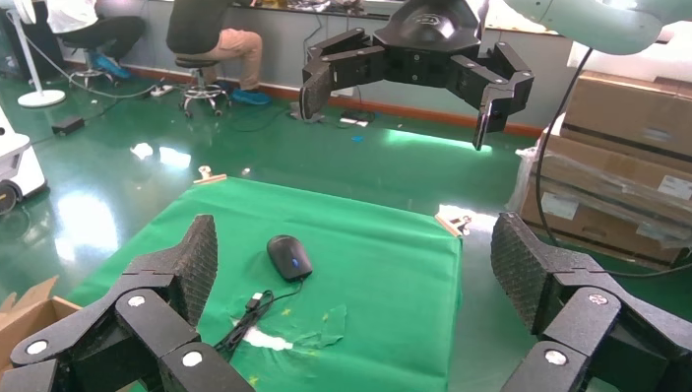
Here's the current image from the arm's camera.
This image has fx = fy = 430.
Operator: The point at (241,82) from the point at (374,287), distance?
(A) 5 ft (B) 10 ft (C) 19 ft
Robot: (B) 10 ft
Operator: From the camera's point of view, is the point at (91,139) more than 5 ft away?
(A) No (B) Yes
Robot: (B) Yes
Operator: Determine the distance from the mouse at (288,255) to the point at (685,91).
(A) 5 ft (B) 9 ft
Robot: (A) 5 ft
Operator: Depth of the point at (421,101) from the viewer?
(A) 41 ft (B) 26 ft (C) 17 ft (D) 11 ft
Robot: (D) 11 ft
